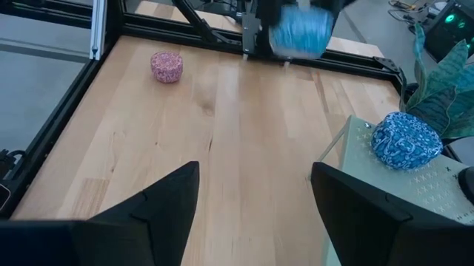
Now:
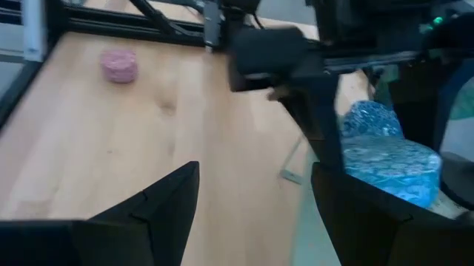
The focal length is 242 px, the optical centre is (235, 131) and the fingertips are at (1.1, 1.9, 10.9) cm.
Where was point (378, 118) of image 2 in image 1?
[411, 129]
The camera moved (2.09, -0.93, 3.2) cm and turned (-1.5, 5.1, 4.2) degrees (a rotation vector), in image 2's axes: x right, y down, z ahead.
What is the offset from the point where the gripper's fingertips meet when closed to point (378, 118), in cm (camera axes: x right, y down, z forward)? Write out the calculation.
In image 1: (411, 129)
Lens distortion: small
Corrected for the turn = (411, 129) rotated by (1.5, -5.1, -4.2) degrees = (379, 112)
Parallax in y = 112 - 118 = -6 px, too small to triangulate
Depth by eye ≈ 23.8 cm
Right of the camera = (x - centre x) × depth / focal length = (378 - 235) × 23.8 / 242 = 14.1 cm
Down from the camera = (y - centre y) × depth / focal length = (118 - 131) × 23.8 / 242 = -1.3 cm
Offset = (right, down, depth) - fingertips = (14.1, -1.3, 23.8) - (1.1, 1.9, 10.9) = (13.0, -3.2, 12.9) cm
Between the fingers? no
